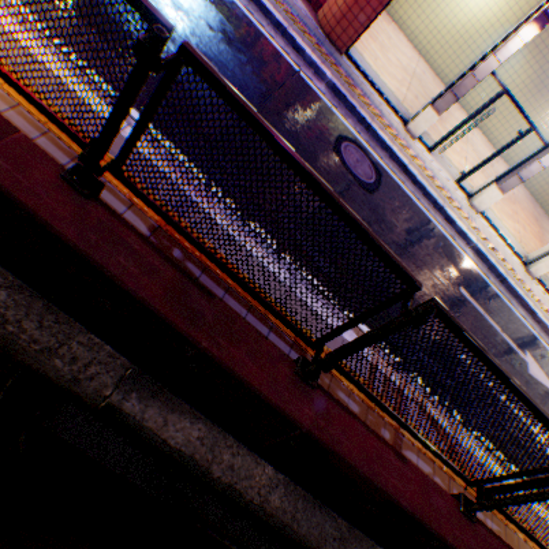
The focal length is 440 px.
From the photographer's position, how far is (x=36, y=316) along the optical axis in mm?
3380

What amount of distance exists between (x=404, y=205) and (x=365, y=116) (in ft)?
7.67

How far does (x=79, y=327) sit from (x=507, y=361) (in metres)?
9.37

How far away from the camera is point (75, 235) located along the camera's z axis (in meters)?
3.05

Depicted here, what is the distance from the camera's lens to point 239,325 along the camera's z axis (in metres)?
3.55

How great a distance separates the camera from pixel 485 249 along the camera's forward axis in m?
11.8

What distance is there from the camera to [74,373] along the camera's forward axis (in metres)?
3.33

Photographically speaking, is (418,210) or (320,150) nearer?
(320,150)

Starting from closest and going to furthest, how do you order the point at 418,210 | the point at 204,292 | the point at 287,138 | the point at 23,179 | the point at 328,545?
the point at 23,179 < the point at 204,292 < the point at 328,545 < the point at 287,138 < the point at 418,210

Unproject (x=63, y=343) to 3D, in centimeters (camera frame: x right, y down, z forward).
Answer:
(-162, 55, 339)

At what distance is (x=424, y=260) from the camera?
9.42 metres

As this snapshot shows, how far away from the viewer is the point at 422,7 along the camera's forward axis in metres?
16.8

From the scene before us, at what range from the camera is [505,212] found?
1508 cm

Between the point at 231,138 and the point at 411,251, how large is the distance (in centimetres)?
449

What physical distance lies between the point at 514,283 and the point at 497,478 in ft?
30.5

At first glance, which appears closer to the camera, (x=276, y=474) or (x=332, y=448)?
(x=332, y=448)

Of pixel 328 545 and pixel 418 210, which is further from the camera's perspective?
pixel 418 210

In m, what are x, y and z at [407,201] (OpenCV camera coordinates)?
(3.17, -1.68, 10.42)

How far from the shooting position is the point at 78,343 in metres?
3.46

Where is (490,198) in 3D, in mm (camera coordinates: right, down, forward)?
(6117, -2083, 12334)

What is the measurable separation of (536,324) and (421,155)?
579 cm

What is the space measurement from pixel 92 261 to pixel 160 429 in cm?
146

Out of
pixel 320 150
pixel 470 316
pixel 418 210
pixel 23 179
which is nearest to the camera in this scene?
pixel 23 179
